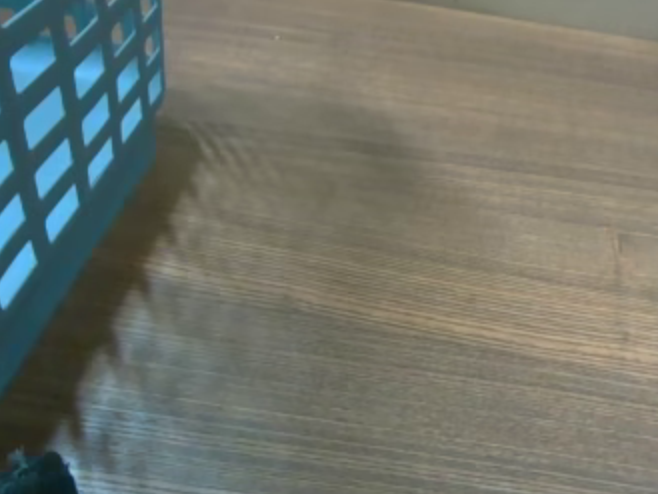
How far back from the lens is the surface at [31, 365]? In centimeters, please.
29.1
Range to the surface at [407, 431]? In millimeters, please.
264
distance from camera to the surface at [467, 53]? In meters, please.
0.512
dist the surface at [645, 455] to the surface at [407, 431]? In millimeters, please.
99
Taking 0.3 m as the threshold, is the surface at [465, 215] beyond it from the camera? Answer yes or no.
yes
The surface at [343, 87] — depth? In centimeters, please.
46.7
